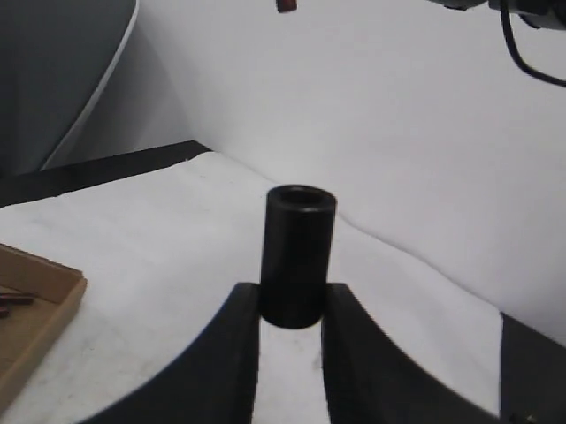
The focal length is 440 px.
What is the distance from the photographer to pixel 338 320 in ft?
0.311

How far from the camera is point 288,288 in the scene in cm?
11.0

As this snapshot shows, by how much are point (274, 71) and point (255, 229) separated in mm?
293

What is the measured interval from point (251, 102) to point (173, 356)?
52.2cm

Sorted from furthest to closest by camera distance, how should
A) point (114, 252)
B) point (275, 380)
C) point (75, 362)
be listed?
point (114, 252), point (275, 380), point (75, 362)

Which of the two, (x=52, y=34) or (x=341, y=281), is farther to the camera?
(x=52, y=34)

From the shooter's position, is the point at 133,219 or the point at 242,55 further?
the point at 242,55

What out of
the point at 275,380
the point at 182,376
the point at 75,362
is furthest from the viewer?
the point at 275,380

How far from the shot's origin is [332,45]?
0.706m

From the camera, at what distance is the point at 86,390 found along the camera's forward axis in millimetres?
350

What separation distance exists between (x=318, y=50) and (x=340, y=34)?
44mm

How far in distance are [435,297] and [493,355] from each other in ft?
0.373

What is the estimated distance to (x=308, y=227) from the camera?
0.106 m

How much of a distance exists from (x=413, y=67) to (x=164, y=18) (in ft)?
1.606

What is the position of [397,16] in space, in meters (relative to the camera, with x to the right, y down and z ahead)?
(0.167, -0.260, 0.646)

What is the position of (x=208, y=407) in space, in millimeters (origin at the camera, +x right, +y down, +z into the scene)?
(-11, 31, 64)

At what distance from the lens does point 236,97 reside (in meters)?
0.829

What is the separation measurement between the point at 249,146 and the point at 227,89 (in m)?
0.115

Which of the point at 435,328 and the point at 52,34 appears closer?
the point at 435,328

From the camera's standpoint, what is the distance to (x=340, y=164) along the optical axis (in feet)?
2.523

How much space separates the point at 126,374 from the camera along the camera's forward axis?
0.376 metres

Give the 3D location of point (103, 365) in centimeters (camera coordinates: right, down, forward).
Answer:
(-15.4, 14.7, 37.5)

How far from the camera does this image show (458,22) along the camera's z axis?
61.3 cm
